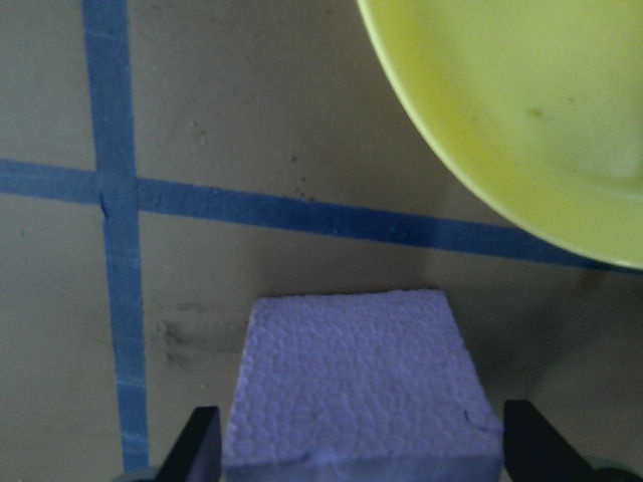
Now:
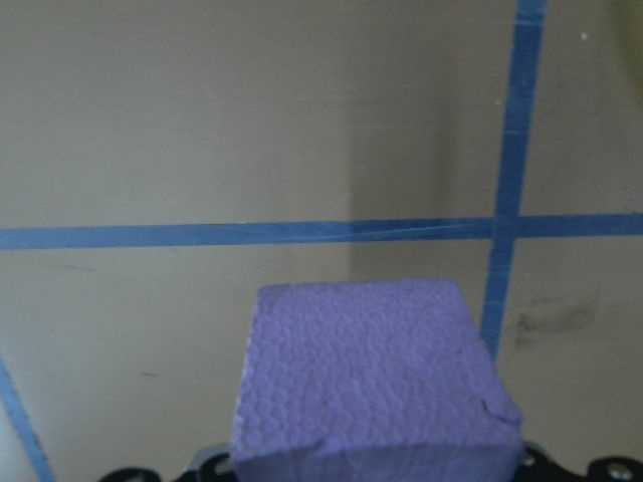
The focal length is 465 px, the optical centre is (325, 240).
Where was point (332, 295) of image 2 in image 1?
moved
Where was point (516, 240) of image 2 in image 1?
[140, 214]
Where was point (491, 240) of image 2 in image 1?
[100, 208]
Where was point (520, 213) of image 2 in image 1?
[138, 172]
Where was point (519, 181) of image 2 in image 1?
[127, 120]
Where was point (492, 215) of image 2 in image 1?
[94, 168]
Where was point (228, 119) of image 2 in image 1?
out of view
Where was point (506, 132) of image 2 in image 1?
[88, 31]
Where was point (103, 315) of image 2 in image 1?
out of view
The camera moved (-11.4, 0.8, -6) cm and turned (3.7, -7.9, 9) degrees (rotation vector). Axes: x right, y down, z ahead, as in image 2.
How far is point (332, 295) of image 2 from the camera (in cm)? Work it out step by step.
Match in image 1: it moved, so can't triangulate
Depth by eye ~ 13.1 cm
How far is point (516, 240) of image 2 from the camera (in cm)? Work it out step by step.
Match in image 1: (140, 214)
Lens distortion: small
Corrected for the turn = (140, 214) rotated by (-3.7, 7.9, -9) degrees = (211, 268)
Disparity in x = 211 - 516 = -305 px
Pixels from centre = 211 - 325 = -114 px
Depth = (focal length * move right - pixels from centre * move ahead) / disparity = (465 * (-11.4) - (-114) * (-6)) / (-305) = (-5301 - 684) / (-305) = -5985 / (-305) = 19.6 cm
